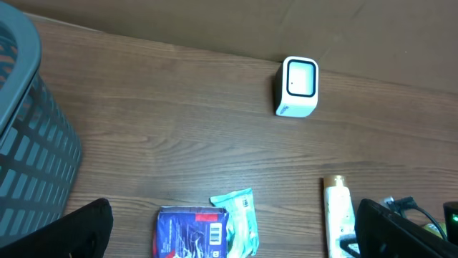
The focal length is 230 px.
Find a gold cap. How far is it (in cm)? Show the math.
Pixel: (333, 180)
Edges: (324, 182), (344, 180)
Size in pixels = sqrt((344 - 324)^2 + (182 - 180)^2) = 20 px
Actual size ≈ 4.5 cm
Depth = focal length * actual size / size in pixels = 230 * 4.5 / 20 = 51.8 cm
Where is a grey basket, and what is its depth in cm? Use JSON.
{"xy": [40, 142], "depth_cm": 28.5}
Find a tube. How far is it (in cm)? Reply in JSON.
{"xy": [339, 213], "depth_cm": 47.3}
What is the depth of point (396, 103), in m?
0.67
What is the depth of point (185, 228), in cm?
39.1
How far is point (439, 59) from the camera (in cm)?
60.1
